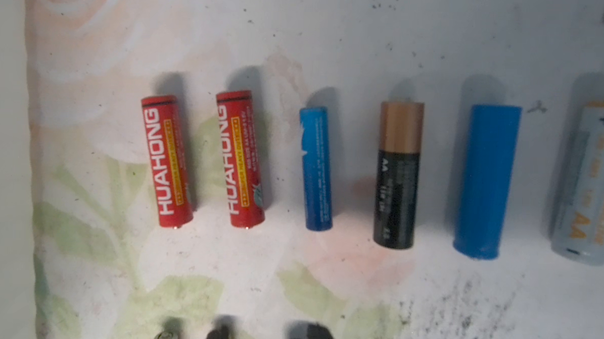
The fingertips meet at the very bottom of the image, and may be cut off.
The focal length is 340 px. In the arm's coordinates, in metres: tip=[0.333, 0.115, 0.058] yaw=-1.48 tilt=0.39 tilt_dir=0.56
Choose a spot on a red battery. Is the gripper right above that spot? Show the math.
Red battery: at (162, 123)
Going straight down, the gripper lands at: (279, 263)
Error right in the picture ≈ -0.043 m
Error up in the picture ≈ 0.054 m
Picture right, in the arm's axes = (cos(yaw), sin(yaw)) = (cos(-1.48), sin(-1.48)) = (0.091, -0.996)
Picture up, in the arm's axes = (-sin(yaw), cos(yaw)) = (0.996, 0.091)
Move = error right · picture right + error up · picture up = -0.043 · (0.091, -0.996) + 0.054 · (0.996, 0.091) = (0.050, 0.048) m
Target = tip + move = (0.333, 0.115) + (0.050, 0.048) = (0.383, 0.163) m
Distance to move = √(0.050² + 0.048²) = 0.069 m
Lined up (within 0.02 m)? 0.069 ≥ 0.02, so no
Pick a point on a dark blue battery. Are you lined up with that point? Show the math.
Dark blue battery: at (314, 123)
Going straight down, the gripper lands at: (279, 263)
Error right in the picture ≈ 0.013 m
Error up in the picture ≈ 0.055 m
Picture right, in the arm's axes = (cos(yaw), sin(yaw)) = (cos(-1.48), sin(-1.48)) = (0.091, -0.996)
Picture up, in the arm's axes = (-sin(yaw), cos(yaw)) = (0.996, 0.091)
Move = error right · picture right + error up · picture up = 0.013 · (0.091, -0.996) + 0.055 · (0.996, 0.091) = (0.056, -0.008) m
Target = tip + move = (0.333, 0.115) + (0.056, -0.008) = (0.389, 0.107) m
Distance to move = √(0.056² + (-0.008)²) = 0.057 m
Lined up (within 0.02 m)? 0.057 ≥ 0.02, so no
